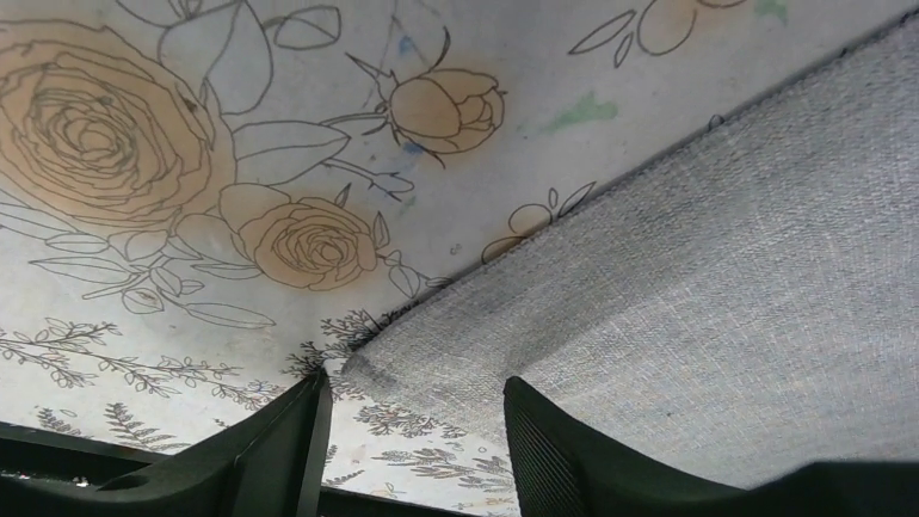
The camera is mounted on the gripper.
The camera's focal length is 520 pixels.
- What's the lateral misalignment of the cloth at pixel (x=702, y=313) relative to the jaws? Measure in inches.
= right 3.2
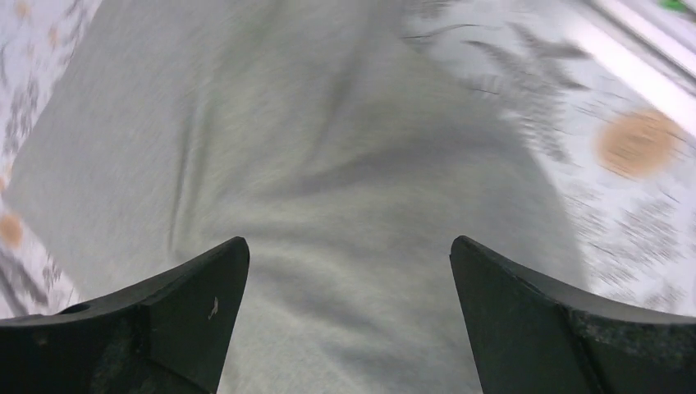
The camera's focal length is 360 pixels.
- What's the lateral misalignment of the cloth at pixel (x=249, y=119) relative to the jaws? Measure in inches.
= left 3.3
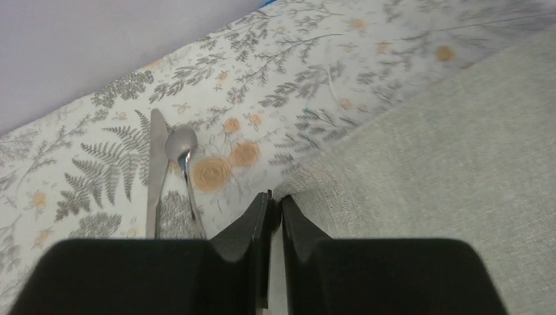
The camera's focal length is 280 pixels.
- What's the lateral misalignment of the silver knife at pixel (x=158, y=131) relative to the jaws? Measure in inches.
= left 5.2
